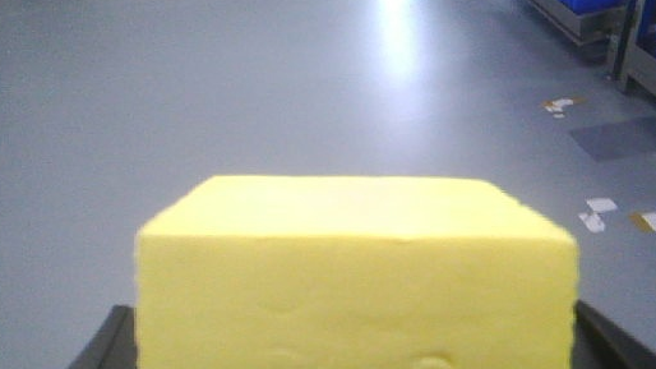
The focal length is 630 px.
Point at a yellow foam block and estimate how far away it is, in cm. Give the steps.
Pixel: (352, 338)
Endpoints: (137, 338), (571, 338)
Size in the image = 571 - 137 = 434 px
Real size ≈ 5.4 cm
Depth = focal length * real size / size in the image = 630 * 5.4 / 434 = 7.8 cm
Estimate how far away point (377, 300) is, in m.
0.078
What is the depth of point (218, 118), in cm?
215.1
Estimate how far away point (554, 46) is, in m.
2.424
